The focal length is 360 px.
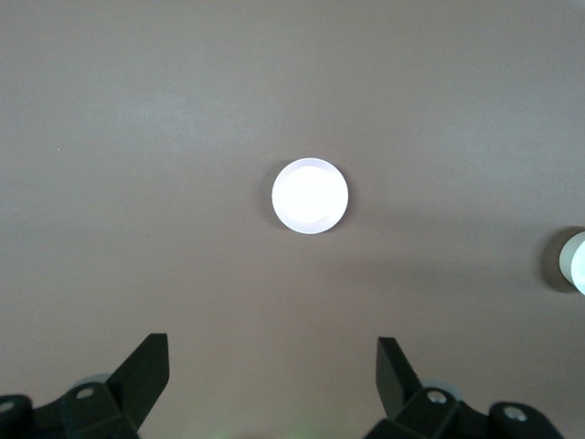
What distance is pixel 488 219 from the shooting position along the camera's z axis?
1.973 ft

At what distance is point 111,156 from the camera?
603 mm

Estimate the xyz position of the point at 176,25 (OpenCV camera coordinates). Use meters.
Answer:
(-0.192, -0.320, 0.568)

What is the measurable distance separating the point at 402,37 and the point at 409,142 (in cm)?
16.6

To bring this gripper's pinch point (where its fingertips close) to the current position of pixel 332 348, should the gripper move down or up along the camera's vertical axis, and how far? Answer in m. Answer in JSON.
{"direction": "down", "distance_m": 0.166}

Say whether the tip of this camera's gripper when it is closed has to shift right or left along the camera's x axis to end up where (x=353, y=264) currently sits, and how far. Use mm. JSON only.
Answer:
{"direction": "right", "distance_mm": 112}

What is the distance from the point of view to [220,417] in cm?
67.1

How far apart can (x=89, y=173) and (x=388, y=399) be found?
2.086ft

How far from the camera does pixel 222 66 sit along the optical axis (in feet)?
1.89

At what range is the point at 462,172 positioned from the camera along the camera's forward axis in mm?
591

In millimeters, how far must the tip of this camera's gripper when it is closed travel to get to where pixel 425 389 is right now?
74

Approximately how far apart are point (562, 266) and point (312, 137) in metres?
0.48

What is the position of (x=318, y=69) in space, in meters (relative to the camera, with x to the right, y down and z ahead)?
(0.038, -0.249, 0.573)

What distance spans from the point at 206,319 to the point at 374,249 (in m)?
0.33

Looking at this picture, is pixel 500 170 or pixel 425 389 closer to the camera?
pixel 425 389

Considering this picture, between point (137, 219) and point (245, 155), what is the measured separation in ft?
0.73

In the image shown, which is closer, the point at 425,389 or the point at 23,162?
the point at 425,389

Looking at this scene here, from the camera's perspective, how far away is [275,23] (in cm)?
56.4

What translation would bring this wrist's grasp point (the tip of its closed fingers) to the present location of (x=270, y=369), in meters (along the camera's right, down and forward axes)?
(-0.036, 0.209, 0.489)

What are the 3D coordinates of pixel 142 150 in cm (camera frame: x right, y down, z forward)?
(-26.1, -12.4, 60.0)

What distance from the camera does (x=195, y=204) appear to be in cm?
61.2

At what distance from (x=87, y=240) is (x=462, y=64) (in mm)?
702

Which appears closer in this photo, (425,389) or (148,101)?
(425,389)

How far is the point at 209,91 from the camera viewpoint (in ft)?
1.91

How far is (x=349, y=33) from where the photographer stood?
1.847ft
